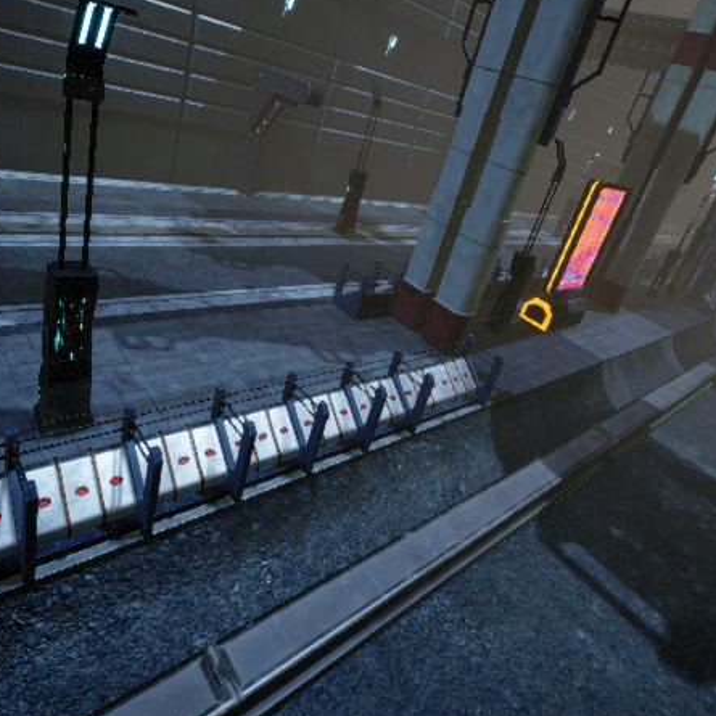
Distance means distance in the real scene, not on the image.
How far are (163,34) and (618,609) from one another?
65.0 ft

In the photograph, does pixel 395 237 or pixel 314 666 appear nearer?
pixel 314 666

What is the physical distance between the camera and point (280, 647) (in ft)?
21.1

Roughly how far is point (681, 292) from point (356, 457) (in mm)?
25212

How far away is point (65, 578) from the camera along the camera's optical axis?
622 centimetres

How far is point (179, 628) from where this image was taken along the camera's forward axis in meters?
6.84

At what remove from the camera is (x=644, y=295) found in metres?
23.8

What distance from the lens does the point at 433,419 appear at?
10371mm

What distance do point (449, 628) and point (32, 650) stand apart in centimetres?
522

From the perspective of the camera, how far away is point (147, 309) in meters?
11.2

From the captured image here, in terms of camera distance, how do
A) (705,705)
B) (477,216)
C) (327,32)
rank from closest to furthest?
(705,705) → (477,216) → (327,32)

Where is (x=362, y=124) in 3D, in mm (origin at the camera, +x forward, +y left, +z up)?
(22812, -245, 10889)

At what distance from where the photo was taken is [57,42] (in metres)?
14.7

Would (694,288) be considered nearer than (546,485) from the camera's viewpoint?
No

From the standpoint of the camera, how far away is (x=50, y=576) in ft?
20.0

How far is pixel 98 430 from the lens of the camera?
8.00 meters

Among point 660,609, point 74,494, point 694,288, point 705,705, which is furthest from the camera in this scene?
point 694,288

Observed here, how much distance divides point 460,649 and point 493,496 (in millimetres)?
2584

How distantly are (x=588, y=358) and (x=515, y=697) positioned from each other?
34.1 feet

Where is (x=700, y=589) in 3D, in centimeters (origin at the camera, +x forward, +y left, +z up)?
(993, -649, -431)

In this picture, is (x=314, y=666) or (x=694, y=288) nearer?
(x=314, y=666)

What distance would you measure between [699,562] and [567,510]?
2741mm

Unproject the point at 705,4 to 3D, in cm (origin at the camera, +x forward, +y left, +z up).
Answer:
(1550, -1180, 1200)
